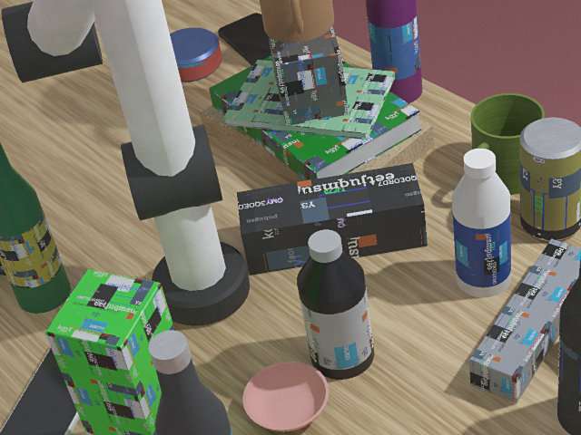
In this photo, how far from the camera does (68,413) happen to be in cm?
116.7

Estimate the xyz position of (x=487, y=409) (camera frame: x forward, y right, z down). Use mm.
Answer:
(1113, 186, 180)

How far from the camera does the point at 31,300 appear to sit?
1.275 metres

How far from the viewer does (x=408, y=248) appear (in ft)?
4.210

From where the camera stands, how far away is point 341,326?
3.648 feet

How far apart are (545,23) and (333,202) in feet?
5.131

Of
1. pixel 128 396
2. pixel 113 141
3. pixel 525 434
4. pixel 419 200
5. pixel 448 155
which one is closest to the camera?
pixel 128 396

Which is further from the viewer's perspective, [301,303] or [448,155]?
[448,155]

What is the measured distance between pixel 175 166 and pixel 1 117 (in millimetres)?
538

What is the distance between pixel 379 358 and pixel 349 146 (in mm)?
272

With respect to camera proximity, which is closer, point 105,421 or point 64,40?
point 105,421

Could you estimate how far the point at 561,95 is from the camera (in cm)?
247.0

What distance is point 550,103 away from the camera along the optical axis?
2.455 meters

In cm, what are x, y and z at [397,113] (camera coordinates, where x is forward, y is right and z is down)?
(136.6, 12.3, -12.0)

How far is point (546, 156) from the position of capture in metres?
1.186

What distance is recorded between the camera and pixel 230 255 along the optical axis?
49.79 inches

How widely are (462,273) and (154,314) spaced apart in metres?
0.363
